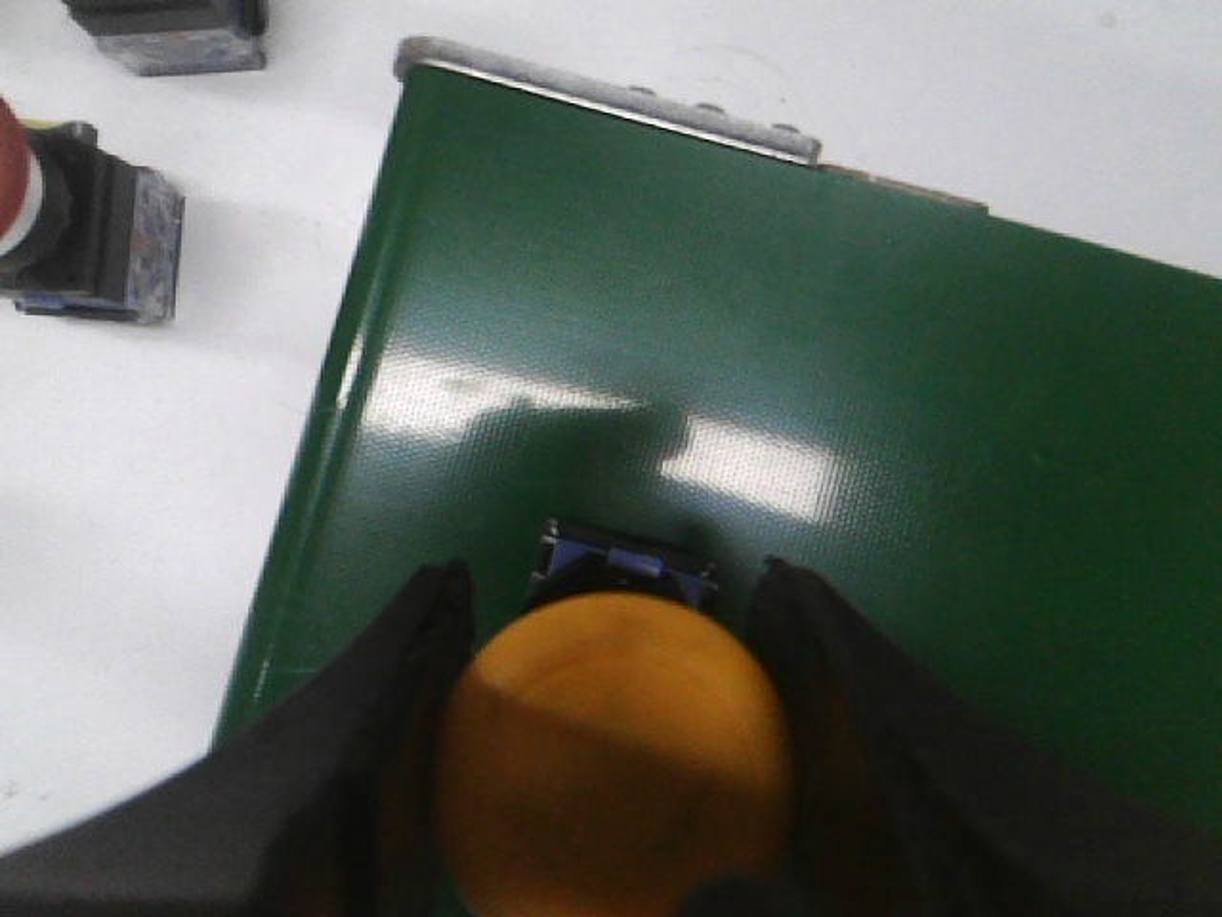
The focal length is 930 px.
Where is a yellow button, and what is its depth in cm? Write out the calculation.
Pixel: (611, 757)
Opposite edges: (440, 754), (787, 754)
Apparent size = 787 - 440 = 347 px
Actual size ≈ 3.7 cm
Depth = focal length * actual size / apparent size = 930 * 3.7 / 347 = 9.9 cm
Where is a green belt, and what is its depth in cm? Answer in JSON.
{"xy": [858, 383], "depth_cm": 17.0}
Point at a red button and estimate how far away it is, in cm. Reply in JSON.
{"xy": [67, 201], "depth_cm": 18.9}
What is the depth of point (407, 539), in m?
0.168
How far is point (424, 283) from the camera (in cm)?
17.0
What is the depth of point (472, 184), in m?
0.171
